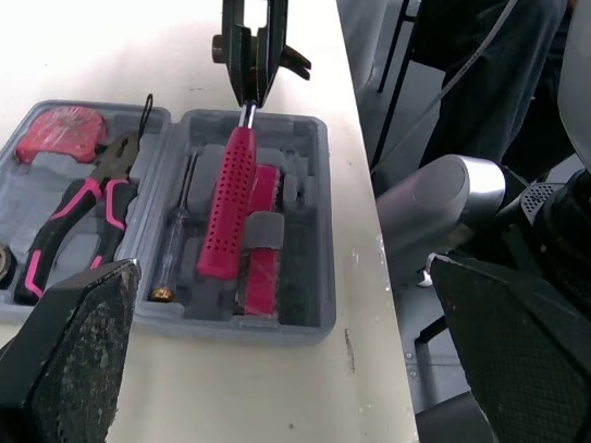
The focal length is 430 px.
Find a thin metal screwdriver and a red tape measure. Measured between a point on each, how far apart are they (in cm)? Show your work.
Thin metal screwdriver: pixel (176, 213), depth: about 27.7 cm
Red tape measure: pixel (61, 133), depth: about 32.3 cm
Difference in the image plane: about 11.5 cm
Depth difference = 32.3 - 27.7 = 4.6 cm
Total distance = sqrt(difference in the image plane^2 + depth difference^2) = sqrt(11.5^2 + 4.6^2) = 12.4 cm
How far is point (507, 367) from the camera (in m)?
0.074
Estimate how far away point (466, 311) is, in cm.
8.9
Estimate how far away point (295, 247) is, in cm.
26.4
